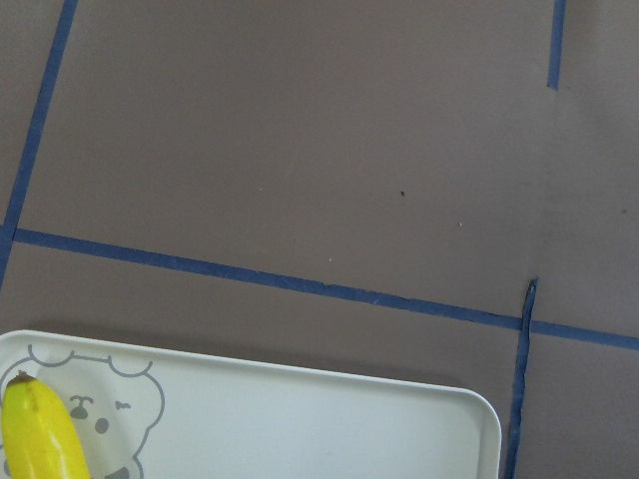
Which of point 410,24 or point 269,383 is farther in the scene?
point 410,24

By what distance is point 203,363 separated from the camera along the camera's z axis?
1.117 feet

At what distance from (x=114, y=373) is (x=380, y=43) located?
0.334 m

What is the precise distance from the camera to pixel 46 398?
0.301m

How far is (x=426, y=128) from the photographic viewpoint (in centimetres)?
38.7

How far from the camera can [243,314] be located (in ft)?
1.151

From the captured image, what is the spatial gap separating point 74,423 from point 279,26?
0.340 meters

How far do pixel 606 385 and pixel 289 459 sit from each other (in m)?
0.264

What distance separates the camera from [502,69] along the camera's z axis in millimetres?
402

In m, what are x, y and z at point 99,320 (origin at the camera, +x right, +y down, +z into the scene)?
(-0.160, 0.057, 0.338)

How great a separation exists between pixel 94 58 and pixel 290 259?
0.219 m

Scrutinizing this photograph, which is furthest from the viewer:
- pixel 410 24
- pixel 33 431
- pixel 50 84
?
pixel 410 24

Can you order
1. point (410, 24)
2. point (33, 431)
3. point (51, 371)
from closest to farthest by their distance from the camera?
point (33, 431) → point (51, 371) → point (410, 24)

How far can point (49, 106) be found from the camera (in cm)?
35.3

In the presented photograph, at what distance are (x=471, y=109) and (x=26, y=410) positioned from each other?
398 millimetres

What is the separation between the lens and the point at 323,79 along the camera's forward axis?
1.251 ft

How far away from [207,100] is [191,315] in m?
0.169

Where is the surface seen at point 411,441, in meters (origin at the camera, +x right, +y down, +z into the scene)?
(0.070, 0.151, 0.352)

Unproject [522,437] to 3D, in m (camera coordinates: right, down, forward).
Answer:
(0.160, 0.154, 0.365)

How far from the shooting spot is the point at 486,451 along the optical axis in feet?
1.169

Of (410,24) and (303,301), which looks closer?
(303,301)

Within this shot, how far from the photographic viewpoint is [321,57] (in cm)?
38.3

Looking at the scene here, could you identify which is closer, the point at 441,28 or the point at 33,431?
the point at 33,431
